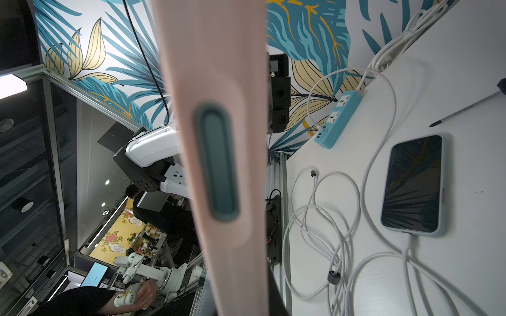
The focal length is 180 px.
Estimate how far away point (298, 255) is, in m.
0.413
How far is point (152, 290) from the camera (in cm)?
82.3
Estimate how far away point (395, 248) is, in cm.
26.1
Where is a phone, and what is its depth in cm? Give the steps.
Pixel: (413, 200)
Edges: (412, 233), (414, 139)
Span in pixels = √((414 − 412)² + (233 − 139)²) = 94 px
True span ≈ 14.7 cm
Distance = focal length × true span / span in pixels = 180 × 14.7 / 94 = 28.1 cm
